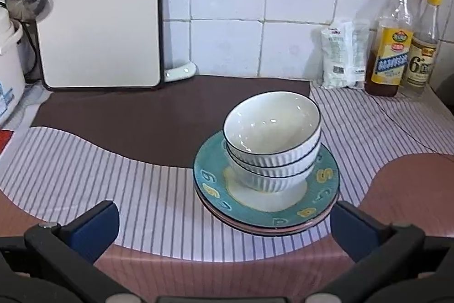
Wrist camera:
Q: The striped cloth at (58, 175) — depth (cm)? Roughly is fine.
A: The camera is 48 cm from the striped cloth at (58, 175).
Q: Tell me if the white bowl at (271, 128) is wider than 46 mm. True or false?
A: true
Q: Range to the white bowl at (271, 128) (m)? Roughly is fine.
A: 0.42 m from the camera.
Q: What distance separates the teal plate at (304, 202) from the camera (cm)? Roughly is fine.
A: 42 cm, roughly.
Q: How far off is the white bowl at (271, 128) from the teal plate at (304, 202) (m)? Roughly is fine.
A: Just about 0.11 m.
